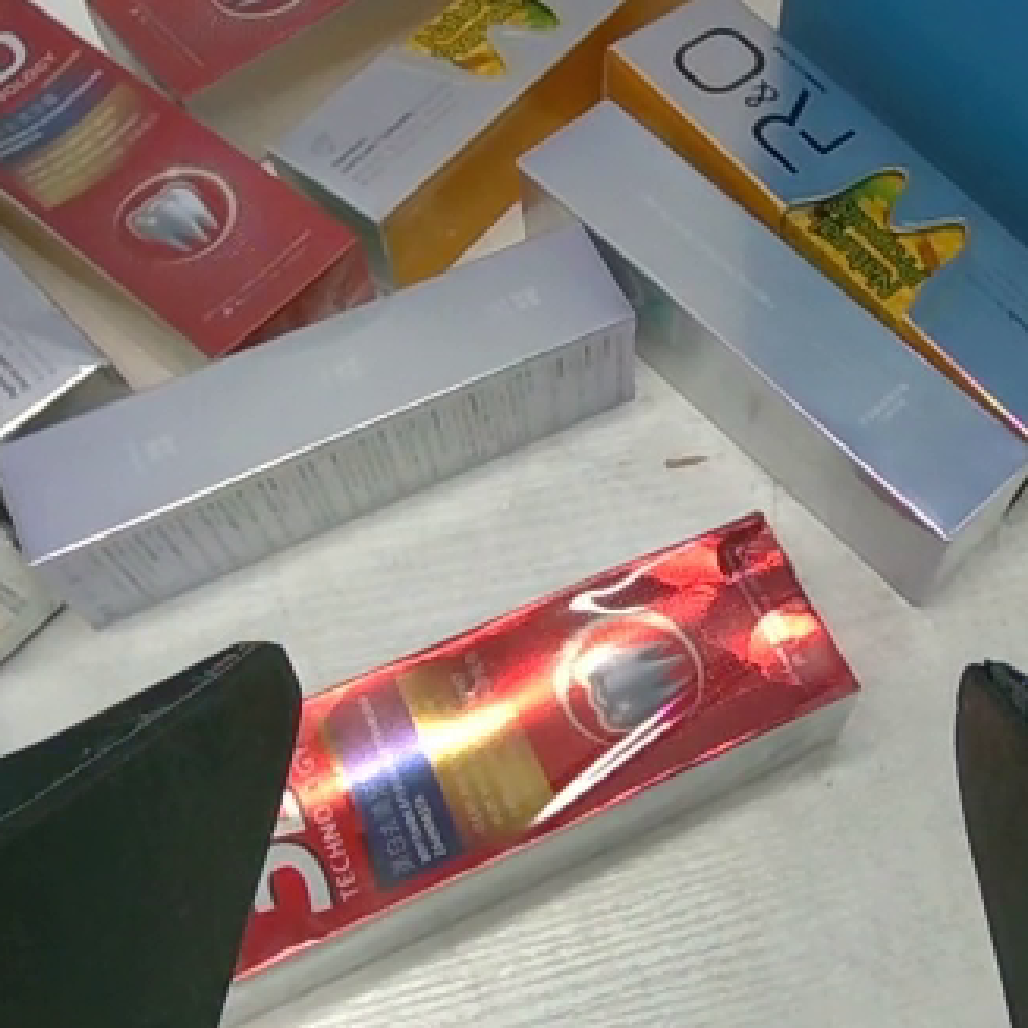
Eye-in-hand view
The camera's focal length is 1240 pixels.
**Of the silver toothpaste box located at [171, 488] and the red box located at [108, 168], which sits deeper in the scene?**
the red box

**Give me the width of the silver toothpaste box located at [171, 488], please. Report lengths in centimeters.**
approximately 5.3cm

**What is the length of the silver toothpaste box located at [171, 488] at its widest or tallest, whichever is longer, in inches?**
approximately 6.5in

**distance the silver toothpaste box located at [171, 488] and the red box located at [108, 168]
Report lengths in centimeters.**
approximately 11.5cm

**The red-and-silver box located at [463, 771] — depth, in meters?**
approximately 0.284m

